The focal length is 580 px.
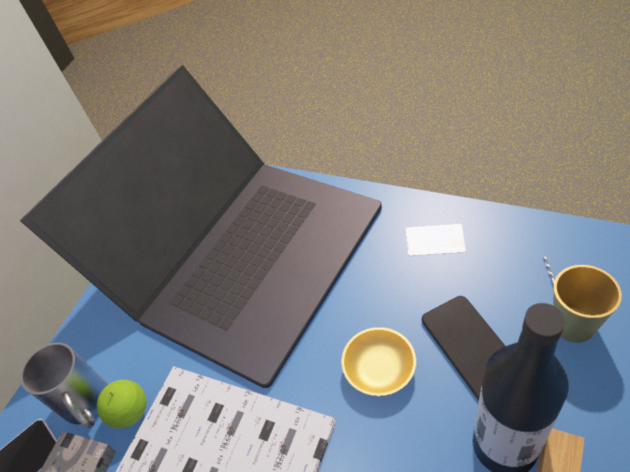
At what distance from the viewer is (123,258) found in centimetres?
86.1

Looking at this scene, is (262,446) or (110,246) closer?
(262,446)

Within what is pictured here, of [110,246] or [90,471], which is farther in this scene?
[110,246]

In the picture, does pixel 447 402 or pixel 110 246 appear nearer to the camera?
pixel 447 402

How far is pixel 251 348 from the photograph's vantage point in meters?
0.81

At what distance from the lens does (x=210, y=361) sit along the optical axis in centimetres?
82.1

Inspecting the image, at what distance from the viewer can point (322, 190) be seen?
0.98 meters

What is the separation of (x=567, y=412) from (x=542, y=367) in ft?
0.86

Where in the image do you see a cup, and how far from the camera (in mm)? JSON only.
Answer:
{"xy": [585, 299], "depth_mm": 765}

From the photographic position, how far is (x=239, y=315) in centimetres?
85.0

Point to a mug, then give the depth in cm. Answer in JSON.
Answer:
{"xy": [70, 390], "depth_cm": 73.4}

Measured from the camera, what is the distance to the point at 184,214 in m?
0.93

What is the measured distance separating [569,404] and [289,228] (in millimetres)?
474

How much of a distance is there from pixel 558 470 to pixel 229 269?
527mm

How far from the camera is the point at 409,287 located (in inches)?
33.46

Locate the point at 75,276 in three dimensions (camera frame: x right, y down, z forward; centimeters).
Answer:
(-50.8, 8.6, 121.8)

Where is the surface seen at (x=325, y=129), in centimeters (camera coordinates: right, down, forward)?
(4.5, -45.3, 244.9)

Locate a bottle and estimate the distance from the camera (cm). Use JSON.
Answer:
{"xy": [521, 394], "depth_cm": 51.7}

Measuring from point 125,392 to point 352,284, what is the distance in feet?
1.16

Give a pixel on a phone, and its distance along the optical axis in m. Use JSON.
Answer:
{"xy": [463, 339], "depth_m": 0.777}

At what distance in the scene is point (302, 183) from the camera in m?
1.00
